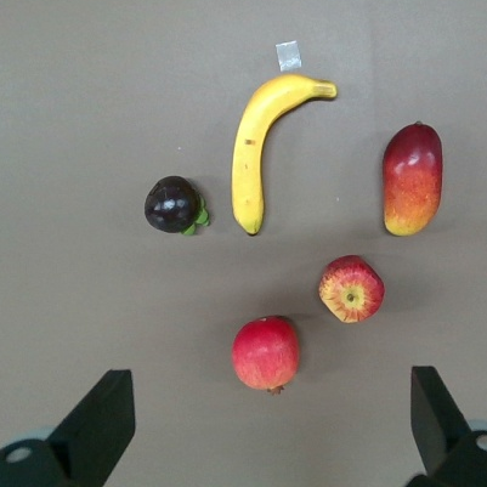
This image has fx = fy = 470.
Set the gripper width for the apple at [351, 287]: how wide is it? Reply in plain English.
Somewhere near 7.1 centimeters.
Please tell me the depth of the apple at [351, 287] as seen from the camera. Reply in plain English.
50.1 centimeters, roughly.
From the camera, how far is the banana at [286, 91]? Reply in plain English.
Estimated at 50.1 centimeters.
